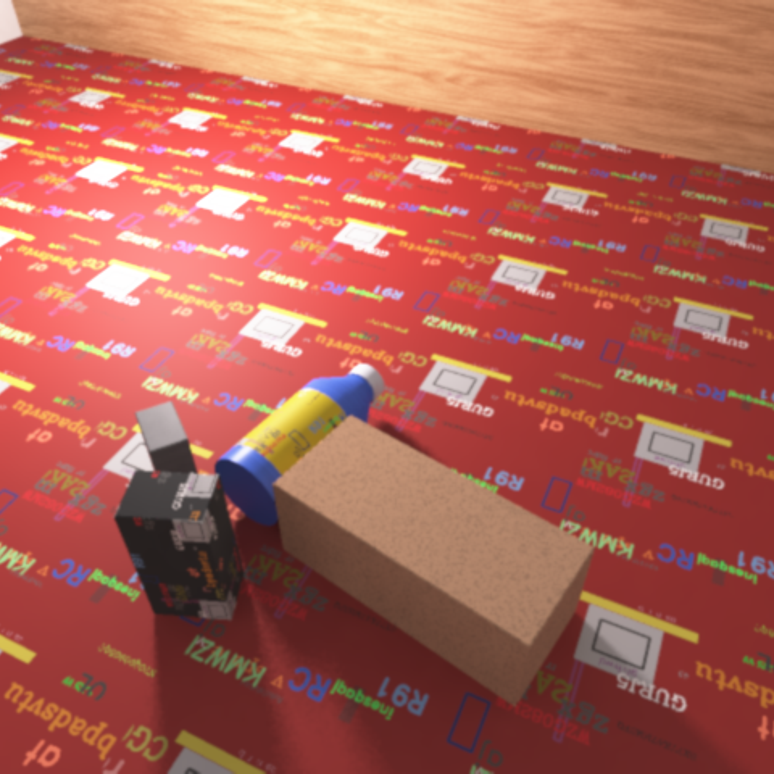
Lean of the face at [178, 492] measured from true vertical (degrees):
90
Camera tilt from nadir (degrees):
48
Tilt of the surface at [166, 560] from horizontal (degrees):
90
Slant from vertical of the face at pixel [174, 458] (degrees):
0
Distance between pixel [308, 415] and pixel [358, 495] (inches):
4
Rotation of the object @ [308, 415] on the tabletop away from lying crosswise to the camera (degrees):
54
